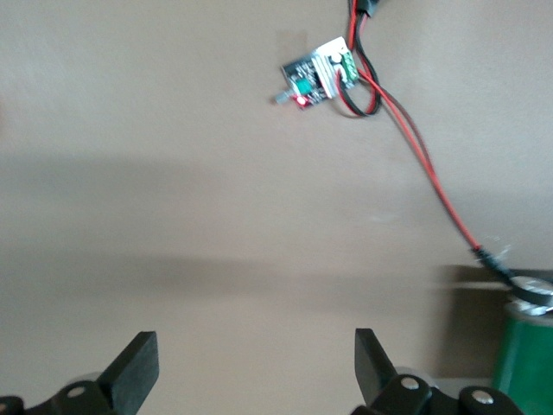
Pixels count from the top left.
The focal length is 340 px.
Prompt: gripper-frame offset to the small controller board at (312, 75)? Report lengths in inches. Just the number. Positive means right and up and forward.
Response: (+1.4, +6.1, +3.8)

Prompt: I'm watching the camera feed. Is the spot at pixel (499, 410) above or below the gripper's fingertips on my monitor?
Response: below

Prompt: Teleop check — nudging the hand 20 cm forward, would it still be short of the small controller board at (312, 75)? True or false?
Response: false

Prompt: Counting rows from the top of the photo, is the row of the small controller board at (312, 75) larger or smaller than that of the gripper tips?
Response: smaller

